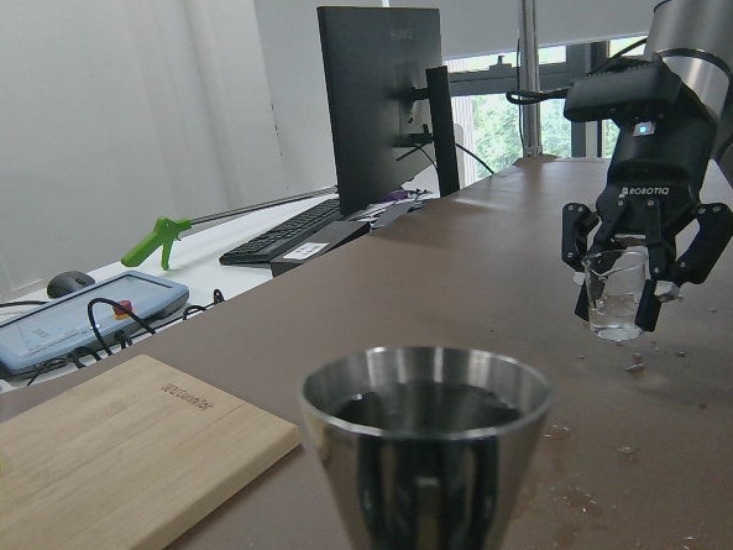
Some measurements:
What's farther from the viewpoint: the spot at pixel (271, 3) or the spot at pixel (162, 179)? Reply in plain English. In terms of distance to the camera, between the spot at pixel (271, 3) and the spot at pixel (162, 179) the larger belongs to the spot at pixel (162, 179).
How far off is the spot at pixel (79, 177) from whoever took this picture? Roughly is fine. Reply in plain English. The range from the camera to the spot at pixel (79, 177) is 8 ft.
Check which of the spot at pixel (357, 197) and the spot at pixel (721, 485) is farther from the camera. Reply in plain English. Of the spot at pixel (357, 197) and the spot at pixel (721, 485), the camera is farther from the spot at pixel (357, 197).
